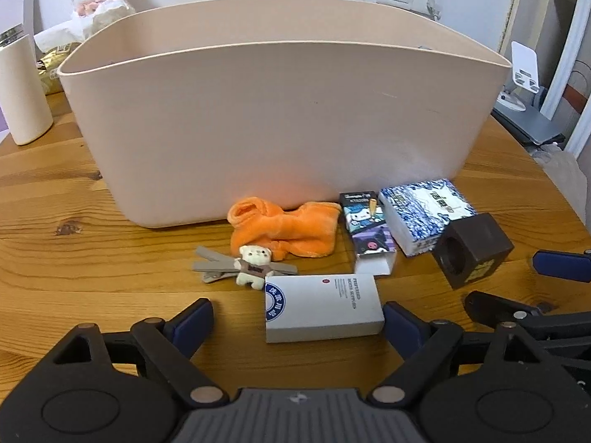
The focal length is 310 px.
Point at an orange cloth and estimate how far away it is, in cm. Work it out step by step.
Location: (285, 229)
Endpoints: (231, 226), (336, 234)
Size in pixels = sqrt((336 - 231)^2 + (234 - 226)^2) = 105 px
Real size ≈ 6.0 cm
Depth = focal length * real size / size in pixels = 310 * 6.0 / 105 = 17.7 cm
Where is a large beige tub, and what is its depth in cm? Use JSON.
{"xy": [281, 125], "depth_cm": 14.6}
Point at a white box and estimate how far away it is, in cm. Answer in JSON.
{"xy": [322, 306], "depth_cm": 14.9}
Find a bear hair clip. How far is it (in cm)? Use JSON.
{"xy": [247, 267], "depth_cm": 16.2}
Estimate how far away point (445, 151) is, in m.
0.198
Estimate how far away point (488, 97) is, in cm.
16.8
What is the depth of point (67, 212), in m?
0.200
